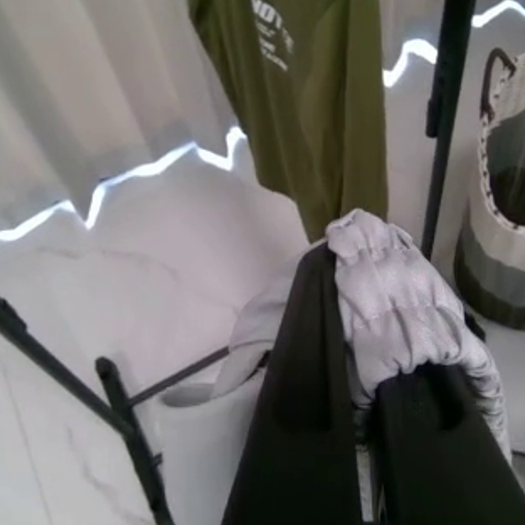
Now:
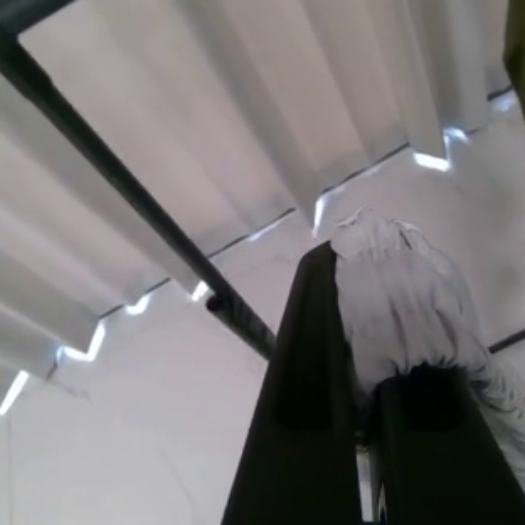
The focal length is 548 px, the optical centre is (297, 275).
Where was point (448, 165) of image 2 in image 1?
[232, 165]
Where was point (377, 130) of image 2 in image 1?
[160, 125]
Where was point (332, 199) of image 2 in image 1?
[112, 190]
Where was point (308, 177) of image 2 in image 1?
[83, 164]
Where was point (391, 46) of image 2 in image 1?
[165, 27]
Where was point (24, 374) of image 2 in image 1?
out of view
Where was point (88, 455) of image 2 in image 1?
out of view
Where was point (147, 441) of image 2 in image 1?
out of view
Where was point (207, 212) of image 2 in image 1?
out of view
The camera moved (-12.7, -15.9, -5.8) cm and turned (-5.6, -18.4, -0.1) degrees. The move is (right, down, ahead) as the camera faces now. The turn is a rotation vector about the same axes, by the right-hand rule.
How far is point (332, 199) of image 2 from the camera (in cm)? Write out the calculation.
Same point in image 1: (112, 190)
Lens distortion: small
Without the rotation = (112, 190) rotated by (5.6, 18.4, 0.1) degrees = (293, 140)
Disparity in y = 140 - 199 = -59 px
Pixels from centre = 140 - 275 = -135 px
Depth = (focal length * move down - pixels from centre * move ahead) / disparity = (548 * (-15.9) - (-135) * (-5.8)) / (-59) = (-8713.2 - 783) / (-59) = -9496.2 / (-59) = 161.0 cm
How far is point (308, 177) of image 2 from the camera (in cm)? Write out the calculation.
Same point in image 1: (83, 164)
Lens distortion: small
Without the rotation = (83, 164) rotated by (5.6, 18.4, 0.1) degrees = (267, 116)
Disparity in y = 116 - 177 = -61 px
Pixels from centre = 116 - 275 = -159 px
Depth = (focal length * move down - pixels from centre * move ahead) / disparity = (548 * (-15.9) - (-159) * (-5.8)) / (-61) = (-8713.2 - 922.2) / (-61) = -9635.4 / (-61) = 158.0 cm
